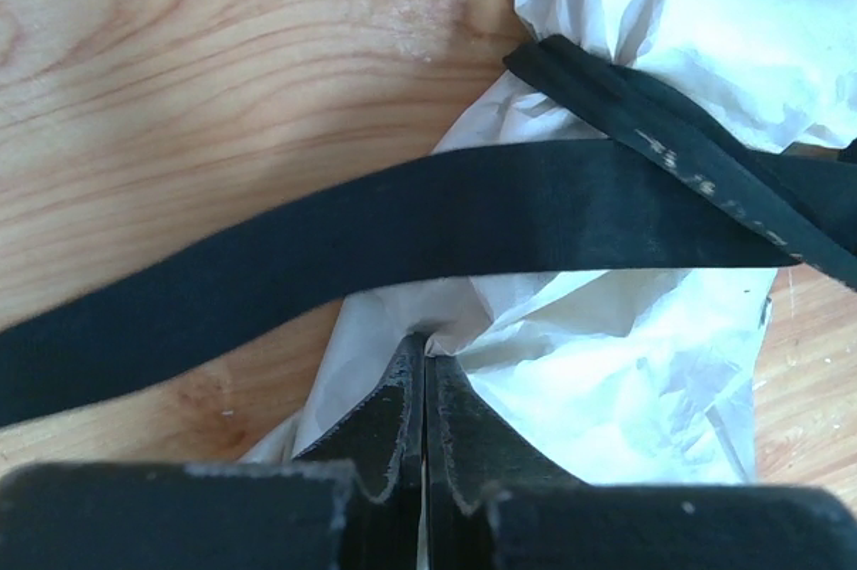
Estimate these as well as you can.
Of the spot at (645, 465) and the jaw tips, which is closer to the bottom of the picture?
the spot at (645, 465)
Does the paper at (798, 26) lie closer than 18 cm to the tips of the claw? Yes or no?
yes
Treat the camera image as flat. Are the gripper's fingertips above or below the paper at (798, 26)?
below
